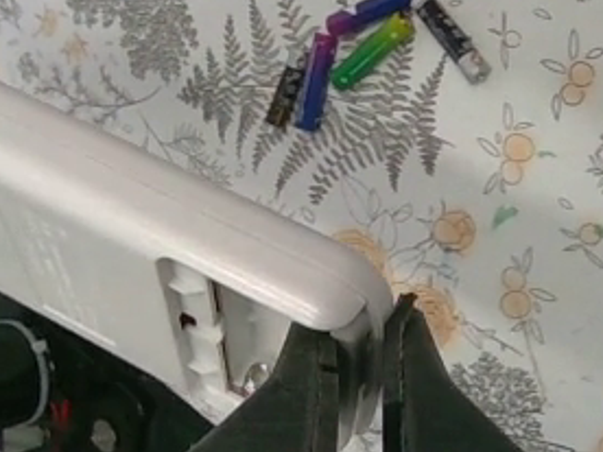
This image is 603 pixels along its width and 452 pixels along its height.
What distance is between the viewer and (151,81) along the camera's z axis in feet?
1.501

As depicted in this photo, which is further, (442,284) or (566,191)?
(442,284)

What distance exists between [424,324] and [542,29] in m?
0.213

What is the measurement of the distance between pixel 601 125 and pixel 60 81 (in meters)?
0.326

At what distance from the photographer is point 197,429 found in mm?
463

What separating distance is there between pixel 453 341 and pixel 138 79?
0.738ft

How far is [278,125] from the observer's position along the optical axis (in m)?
0.393

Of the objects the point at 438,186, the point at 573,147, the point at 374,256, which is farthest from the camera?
the point at 374,256

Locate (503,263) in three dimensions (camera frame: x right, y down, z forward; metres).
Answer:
(0.080, 0.015, 0.332)

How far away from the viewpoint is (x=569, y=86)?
30.8 cm

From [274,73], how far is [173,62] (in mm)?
70

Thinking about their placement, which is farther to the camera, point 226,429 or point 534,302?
point 534,302

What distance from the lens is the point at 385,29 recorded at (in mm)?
347

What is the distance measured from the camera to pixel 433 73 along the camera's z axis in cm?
34.5

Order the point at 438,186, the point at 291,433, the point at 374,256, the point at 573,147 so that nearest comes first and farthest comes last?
the point at 291,433, the point at 573,147, the point at 438,186, the point at 374,256

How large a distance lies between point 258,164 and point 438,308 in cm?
11.6

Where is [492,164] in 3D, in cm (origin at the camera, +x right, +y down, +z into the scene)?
(7.5, -2.4, 33.1)

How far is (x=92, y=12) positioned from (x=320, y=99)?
0.572 feet

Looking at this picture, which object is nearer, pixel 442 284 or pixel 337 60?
pixel 442 284

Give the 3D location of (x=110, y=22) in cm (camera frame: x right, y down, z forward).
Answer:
(-10.3, -11.0, 47.5)

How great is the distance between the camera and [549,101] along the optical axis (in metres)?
0.313

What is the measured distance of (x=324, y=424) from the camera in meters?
0.095

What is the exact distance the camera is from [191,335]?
0.485 ft
